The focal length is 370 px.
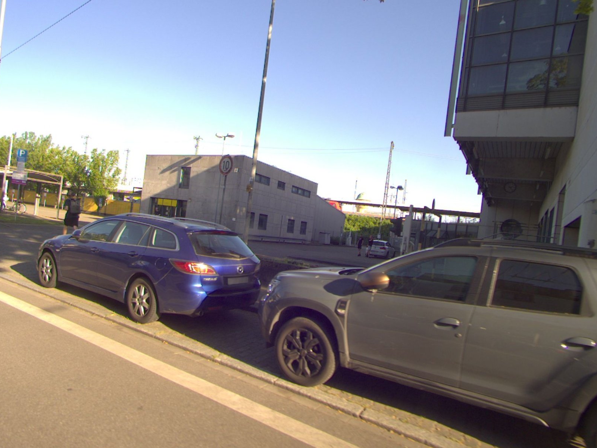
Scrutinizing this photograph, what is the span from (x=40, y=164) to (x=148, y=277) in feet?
182

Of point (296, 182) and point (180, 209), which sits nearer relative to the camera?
point (180, 209)

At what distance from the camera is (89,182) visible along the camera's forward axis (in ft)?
144

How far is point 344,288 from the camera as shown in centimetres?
364

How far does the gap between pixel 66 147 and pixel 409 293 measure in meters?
58.5

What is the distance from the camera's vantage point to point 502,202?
32.6 m

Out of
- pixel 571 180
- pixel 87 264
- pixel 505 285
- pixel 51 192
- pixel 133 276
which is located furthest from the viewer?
pixel 51 192

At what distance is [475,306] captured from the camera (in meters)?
3.13

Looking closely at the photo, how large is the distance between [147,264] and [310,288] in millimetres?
2579

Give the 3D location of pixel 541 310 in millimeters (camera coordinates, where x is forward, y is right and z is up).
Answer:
(3016, 1969, -676)

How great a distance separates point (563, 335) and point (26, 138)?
68930 mm

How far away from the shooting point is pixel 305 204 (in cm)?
3948

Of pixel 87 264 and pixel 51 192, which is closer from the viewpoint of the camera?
pixel 87 264

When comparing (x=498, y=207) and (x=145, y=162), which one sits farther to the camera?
(x=145, y=162)

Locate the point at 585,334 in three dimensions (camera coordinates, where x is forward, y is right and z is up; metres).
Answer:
(2.76, 2.13, -0.79)

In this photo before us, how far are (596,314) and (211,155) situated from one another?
105 ft

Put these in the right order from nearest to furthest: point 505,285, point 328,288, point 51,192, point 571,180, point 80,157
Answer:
point 505,285 → point 328,288 → point 571,180 → point 80,157 → point 51,192

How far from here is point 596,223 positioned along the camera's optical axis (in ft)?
22.4

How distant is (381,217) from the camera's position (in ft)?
246

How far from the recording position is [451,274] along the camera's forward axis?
10.9 feet

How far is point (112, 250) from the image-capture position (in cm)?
557

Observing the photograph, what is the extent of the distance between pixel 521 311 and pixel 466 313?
410 mm

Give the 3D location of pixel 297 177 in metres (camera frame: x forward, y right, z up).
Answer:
(37.57, -0.13, 4.58)
